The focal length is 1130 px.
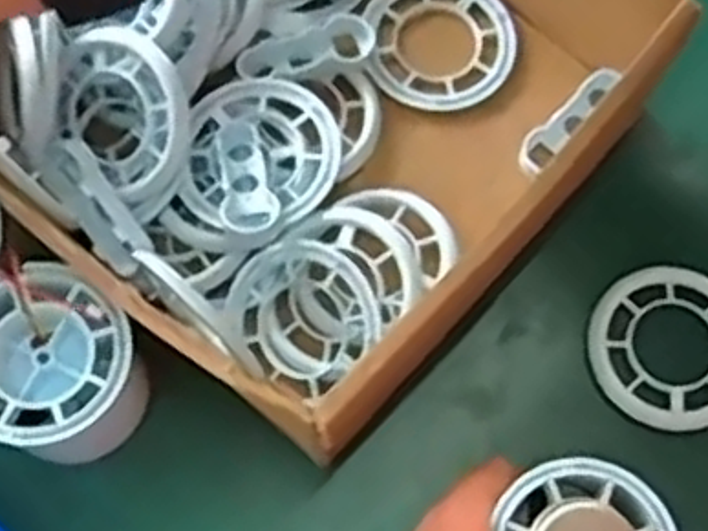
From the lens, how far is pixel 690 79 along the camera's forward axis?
453mm

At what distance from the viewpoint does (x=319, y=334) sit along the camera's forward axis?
378 mm

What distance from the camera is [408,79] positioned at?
419 mm

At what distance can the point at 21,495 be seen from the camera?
0.39 metres

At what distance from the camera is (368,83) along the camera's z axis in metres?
0.42

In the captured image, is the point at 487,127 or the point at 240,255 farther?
the point at 487,127

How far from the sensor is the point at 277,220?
0.37m

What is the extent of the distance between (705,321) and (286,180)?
0.506 ft

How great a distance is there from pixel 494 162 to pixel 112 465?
0.17 m

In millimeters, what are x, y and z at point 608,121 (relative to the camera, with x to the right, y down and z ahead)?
(77, -43, 340)

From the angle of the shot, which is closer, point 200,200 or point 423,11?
point 200,200

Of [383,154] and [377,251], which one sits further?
[383,154]

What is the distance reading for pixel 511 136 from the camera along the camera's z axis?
1.362 ft

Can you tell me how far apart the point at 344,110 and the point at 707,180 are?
165 millimetres

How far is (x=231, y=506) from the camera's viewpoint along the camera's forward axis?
1.232ft

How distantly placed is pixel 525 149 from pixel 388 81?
57mm

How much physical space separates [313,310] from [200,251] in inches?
1.75

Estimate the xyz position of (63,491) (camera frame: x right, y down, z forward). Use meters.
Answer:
(-0.099, 0.077, 0.386)

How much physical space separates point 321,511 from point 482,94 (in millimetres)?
162

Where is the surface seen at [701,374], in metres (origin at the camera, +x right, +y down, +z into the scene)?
(0.119, 0.037, 0.382)

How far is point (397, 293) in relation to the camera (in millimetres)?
373
